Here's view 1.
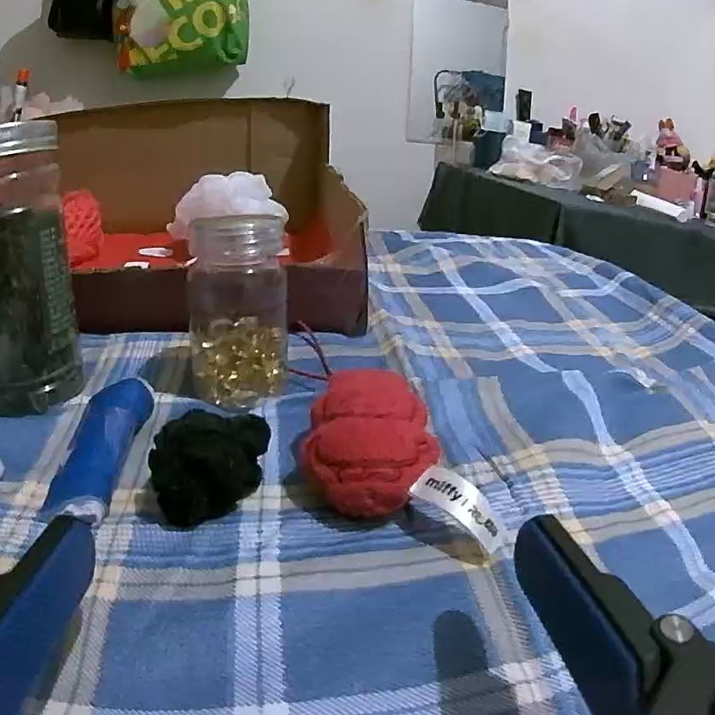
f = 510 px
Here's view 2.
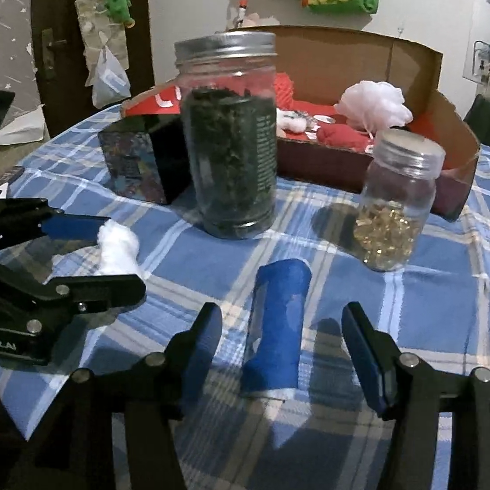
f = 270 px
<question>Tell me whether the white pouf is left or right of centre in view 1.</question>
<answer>left</answer>
